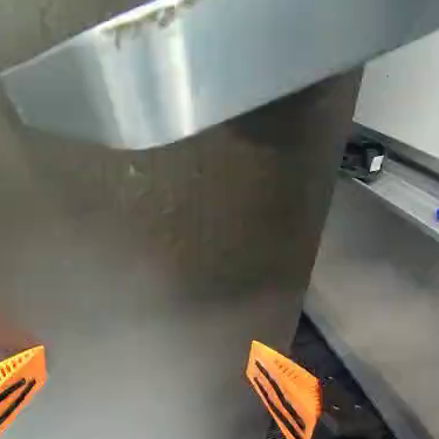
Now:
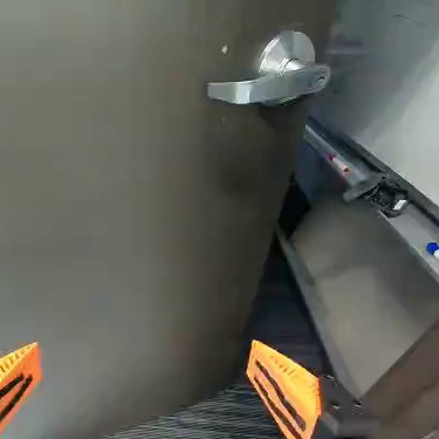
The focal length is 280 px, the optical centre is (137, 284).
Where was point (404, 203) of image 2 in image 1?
[382, 160]
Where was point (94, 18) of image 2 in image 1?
out of view
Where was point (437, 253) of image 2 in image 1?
out of view
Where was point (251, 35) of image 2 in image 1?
out of view
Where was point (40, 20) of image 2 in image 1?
out of view
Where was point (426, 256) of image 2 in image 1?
out of view
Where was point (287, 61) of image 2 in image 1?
out of view
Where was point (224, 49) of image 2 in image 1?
out of view
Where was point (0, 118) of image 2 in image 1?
out of view
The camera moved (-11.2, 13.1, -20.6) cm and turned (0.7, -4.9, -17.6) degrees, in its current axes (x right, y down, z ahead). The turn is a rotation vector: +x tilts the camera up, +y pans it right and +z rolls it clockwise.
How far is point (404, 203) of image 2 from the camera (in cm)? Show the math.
In image 1: (382, 160)
Lens distortion: too large to triangulate
Depth by eye ≈ 67.9 cm
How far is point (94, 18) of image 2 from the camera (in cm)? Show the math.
In image 1: out of view, so can't triangulate
Depth by eye ≈ 27.8 cm
